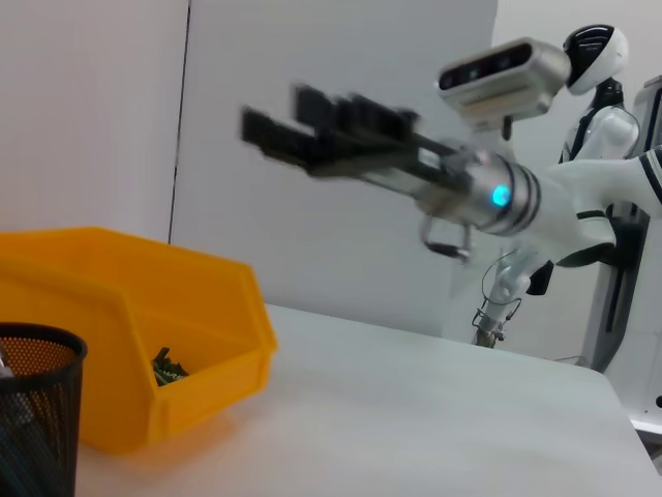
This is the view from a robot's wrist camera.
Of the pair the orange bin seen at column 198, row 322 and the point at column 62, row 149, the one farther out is the point at column 62, row 149.
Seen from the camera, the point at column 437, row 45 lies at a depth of 79 cm.
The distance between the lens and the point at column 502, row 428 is 55 cm.
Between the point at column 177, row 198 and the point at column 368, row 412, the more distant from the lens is the point at column 177, row 198.
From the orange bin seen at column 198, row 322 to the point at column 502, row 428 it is 28 cm.
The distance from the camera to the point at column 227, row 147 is 86 cm.
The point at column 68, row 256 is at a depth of 56 cm.
